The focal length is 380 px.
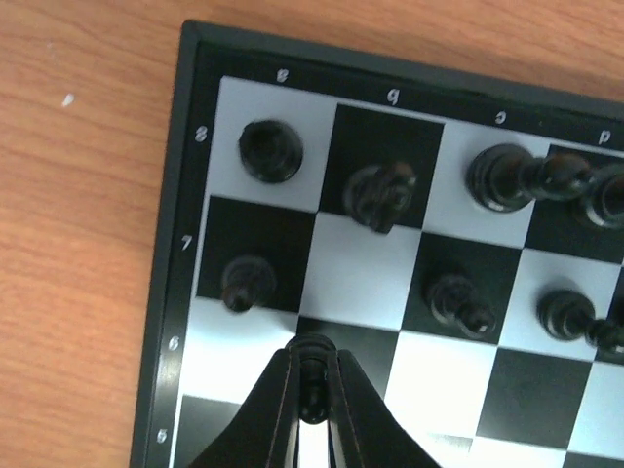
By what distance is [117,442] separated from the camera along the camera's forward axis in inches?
5.43

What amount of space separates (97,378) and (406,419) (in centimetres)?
10.7

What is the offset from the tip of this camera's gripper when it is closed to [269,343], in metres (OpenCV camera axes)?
(-0.013, -0.002, 0.022)

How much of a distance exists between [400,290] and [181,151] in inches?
2.98

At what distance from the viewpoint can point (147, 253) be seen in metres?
0.129

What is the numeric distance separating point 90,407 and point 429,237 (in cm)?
13.2

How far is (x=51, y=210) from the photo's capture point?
0.414 ft

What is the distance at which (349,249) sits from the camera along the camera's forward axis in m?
0.113

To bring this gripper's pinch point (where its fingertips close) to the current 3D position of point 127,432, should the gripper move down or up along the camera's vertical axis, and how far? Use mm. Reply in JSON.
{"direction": "down", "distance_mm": 37}

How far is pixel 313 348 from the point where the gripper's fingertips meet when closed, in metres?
0.007

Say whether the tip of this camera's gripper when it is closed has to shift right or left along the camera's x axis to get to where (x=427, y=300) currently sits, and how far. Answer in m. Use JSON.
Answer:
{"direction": "right", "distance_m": 0.034}

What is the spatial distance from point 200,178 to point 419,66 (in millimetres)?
70

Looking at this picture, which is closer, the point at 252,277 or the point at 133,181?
the point at 252,277

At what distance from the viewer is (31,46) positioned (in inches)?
4.69

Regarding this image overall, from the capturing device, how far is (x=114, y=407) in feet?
0.447

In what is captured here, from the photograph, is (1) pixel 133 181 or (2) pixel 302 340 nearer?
(2) pixel 302 340

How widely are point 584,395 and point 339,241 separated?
0.308 ft

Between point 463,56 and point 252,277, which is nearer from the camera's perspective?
point 252,277

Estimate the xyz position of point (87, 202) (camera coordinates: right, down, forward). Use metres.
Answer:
(-0.074, -0.011, 0.126)

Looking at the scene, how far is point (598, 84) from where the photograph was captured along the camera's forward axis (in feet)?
0.406

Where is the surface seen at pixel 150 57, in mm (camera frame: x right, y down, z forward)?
(-50, -57, 120)

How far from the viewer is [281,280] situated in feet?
0.374

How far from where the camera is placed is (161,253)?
0.113m

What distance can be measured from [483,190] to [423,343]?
1.94 inches

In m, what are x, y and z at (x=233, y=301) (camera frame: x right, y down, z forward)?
(-0.018, 0.016, 0.091)
